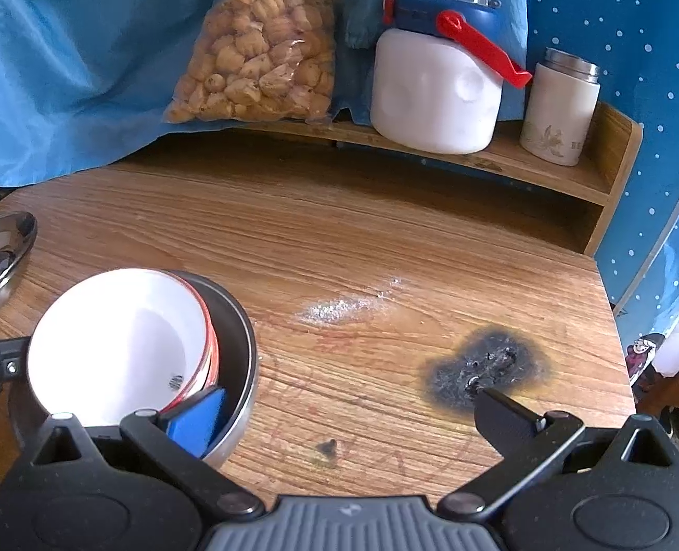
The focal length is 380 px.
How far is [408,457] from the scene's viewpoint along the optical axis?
0.172m

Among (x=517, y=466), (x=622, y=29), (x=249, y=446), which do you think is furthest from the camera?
(x=622, y=29)

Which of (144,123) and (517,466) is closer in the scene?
(517,466)

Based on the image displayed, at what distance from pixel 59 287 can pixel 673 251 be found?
2.024ft

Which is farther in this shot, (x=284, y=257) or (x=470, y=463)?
(x=284, y=257)

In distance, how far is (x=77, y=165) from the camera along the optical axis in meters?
0.419

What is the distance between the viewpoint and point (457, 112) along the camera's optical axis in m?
0.270

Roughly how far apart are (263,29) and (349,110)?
121mm

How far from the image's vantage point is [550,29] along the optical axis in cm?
29.4

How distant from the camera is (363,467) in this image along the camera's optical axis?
0.168m

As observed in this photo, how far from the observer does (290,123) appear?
344 millimetres

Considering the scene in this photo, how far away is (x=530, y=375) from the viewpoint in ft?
0.695

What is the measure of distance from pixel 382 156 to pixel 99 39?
1.320 ft

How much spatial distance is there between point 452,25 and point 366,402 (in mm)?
254

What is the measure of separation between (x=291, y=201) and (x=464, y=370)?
0.742 ft

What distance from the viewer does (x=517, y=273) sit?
0.961ft

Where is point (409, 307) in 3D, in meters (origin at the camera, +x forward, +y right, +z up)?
(0.256, 0.047, -0.021)

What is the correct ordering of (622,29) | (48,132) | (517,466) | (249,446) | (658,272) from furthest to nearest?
(48,132) → (658,272) → (622,29) → (249,446) → (517,466)

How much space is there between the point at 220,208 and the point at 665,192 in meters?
0.469

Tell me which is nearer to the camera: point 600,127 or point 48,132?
point 600,127

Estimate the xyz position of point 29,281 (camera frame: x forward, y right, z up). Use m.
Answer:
(0.255, -0.269, -0.001)

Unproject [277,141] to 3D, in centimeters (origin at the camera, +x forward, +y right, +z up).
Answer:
(48.2, -8.2, 17.6)

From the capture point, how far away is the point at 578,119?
284 mm
